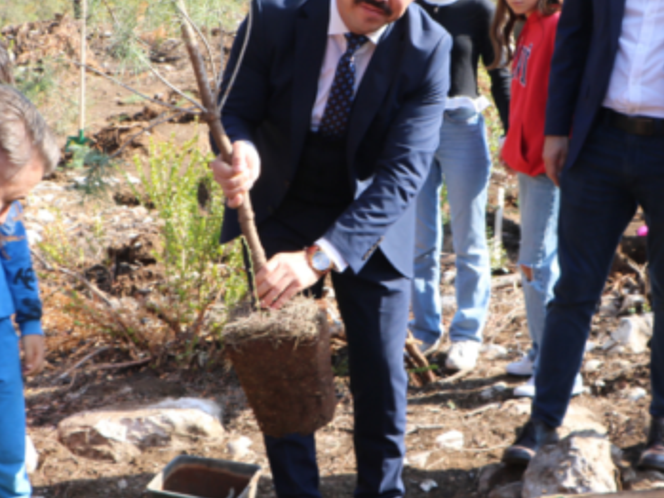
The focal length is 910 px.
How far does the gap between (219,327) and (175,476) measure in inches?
51.4

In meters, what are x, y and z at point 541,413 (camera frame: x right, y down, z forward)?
(0.66, 0.52, 2.90)

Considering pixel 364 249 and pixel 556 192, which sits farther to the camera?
pixel 556 192

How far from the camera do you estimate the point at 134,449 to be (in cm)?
327

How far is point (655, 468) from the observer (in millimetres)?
2866

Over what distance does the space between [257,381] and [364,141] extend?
691mm

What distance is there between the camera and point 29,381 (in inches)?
154

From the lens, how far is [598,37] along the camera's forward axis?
266 cm

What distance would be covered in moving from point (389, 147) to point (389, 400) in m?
0.68

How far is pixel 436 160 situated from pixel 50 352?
1.91 m

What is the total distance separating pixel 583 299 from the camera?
277 centimetres

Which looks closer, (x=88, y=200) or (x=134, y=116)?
(x=88, y=200)

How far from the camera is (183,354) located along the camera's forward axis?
12.6 ft

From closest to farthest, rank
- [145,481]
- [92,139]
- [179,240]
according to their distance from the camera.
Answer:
[145,481], [179,240], [92,139]

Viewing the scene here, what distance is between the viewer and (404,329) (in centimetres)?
252

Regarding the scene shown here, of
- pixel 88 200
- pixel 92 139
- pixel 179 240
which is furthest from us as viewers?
pixel 92 139

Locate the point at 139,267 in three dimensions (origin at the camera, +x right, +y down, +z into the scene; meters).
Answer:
(-0.98, 0.09, 4.62)

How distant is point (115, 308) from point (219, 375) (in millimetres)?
540

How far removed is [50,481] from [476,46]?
2346 mm

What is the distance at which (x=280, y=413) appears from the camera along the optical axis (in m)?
2.35

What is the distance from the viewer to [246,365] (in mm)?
2277

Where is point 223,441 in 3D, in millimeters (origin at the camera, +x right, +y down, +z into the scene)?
(-395, 699, 3350)

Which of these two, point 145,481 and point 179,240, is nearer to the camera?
point 145,481
